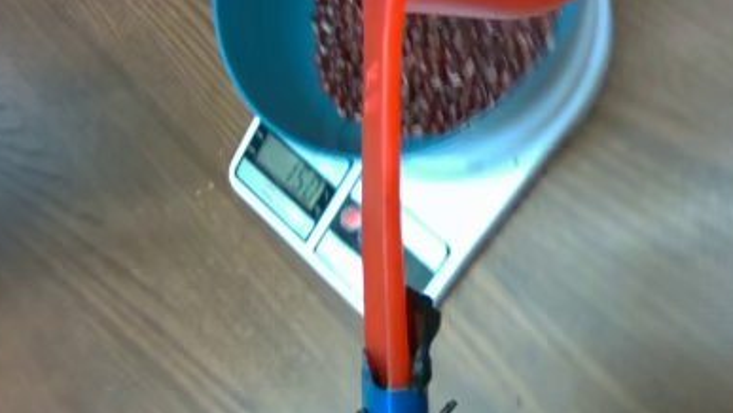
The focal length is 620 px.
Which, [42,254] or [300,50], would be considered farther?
[42,254]

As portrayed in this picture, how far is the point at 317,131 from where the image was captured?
279 mm

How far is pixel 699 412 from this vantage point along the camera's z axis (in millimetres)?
265

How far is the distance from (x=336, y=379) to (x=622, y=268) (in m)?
0.171

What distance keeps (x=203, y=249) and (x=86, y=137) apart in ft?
0.457

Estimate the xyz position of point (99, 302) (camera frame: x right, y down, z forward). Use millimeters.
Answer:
(-187, 68, 446)

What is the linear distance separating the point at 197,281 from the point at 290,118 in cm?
17.3

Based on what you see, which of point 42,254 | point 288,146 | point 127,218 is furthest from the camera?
point 42,254

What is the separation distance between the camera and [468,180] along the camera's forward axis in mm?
304

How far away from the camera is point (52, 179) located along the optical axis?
481mm

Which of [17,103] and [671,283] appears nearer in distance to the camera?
[671,283]

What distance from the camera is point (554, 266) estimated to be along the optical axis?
0.993ft

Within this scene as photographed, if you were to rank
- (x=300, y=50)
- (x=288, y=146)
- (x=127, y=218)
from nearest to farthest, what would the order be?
1. (x=300, y=50)
2. (x=288, y=146)
3. (x=127, y=218)

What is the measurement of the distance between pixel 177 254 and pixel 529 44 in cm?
26.7

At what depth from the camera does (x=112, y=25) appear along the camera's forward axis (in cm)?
46.7

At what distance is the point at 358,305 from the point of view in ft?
1.108

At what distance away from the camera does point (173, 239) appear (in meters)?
0.420

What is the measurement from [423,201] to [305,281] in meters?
0.097

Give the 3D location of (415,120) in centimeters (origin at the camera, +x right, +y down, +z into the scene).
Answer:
(2.4, -4.0, 29.2)

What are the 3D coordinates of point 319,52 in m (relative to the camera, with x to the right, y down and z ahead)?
(-0.023, -0.077, 0.315)

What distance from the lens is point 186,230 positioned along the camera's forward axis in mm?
416

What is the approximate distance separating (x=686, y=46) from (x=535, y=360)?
0.558ft

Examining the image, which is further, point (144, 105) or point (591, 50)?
point (144, 105)
